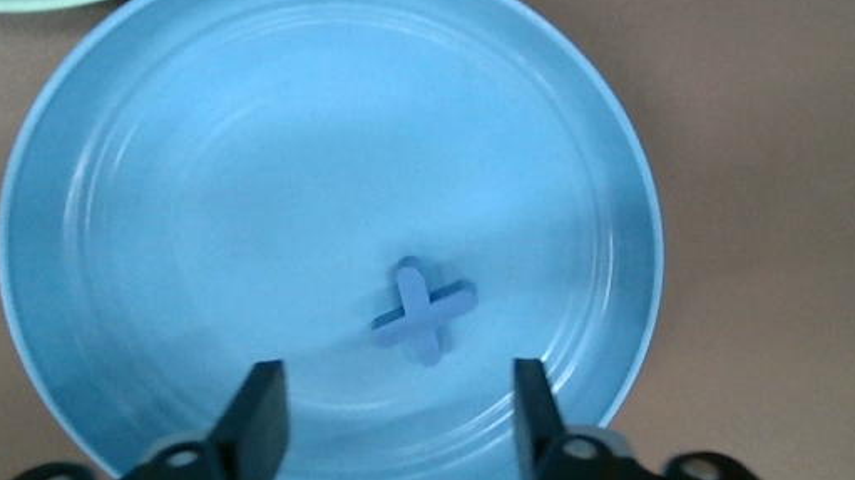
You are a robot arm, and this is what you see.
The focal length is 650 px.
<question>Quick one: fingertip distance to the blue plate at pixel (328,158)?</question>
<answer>7.5 cm</answer>
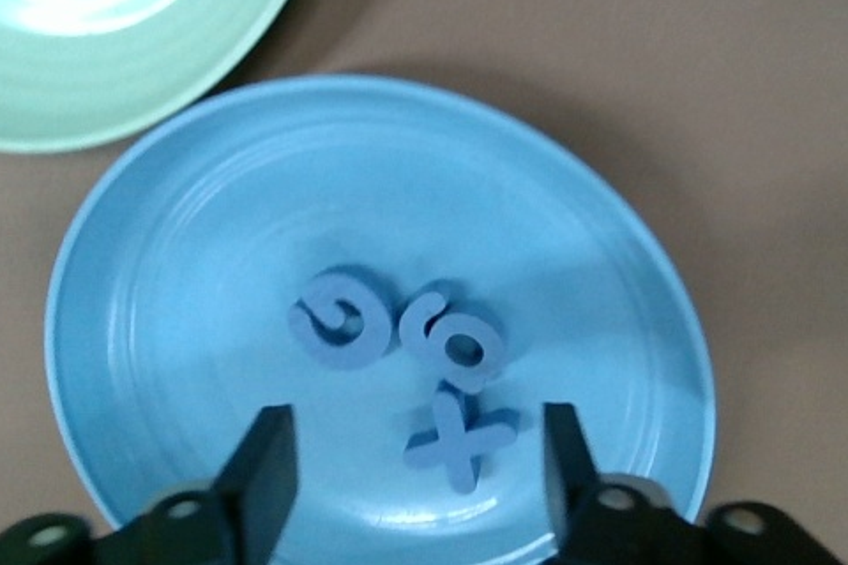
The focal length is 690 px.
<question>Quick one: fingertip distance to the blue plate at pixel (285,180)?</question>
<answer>8.3 cm</answer>
